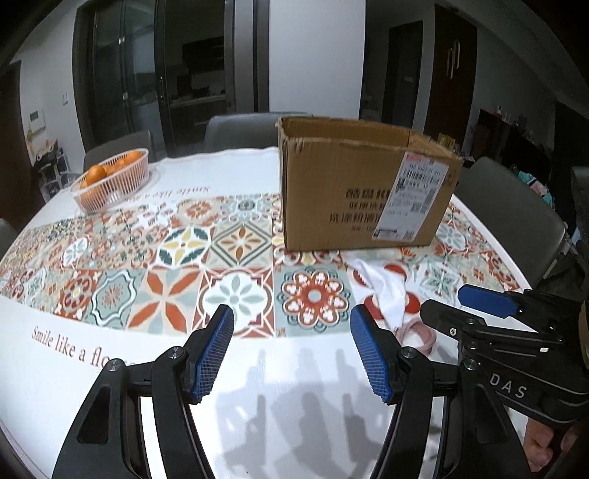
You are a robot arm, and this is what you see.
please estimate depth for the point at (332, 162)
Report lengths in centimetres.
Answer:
21.6cm.
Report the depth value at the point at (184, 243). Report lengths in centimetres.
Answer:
31.7cm.
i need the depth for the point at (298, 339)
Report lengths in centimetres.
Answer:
21.2cm.
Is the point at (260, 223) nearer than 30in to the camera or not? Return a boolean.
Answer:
True
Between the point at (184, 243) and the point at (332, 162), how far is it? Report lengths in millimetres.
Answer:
242mm.
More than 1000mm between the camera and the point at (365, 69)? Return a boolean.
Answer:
True
